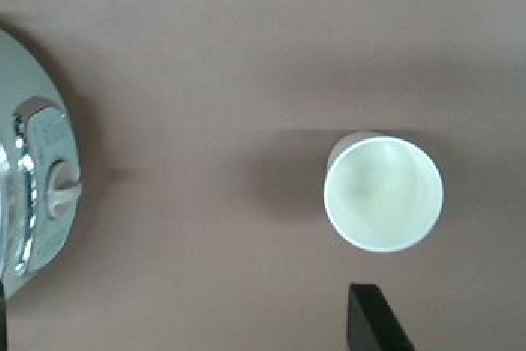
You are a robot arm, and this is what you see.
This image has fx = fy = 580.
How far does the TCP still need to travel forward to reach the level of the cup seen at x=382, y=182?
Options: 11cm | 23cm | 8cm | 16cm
23cm
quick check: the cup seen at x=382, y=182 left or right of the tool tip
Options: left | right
right
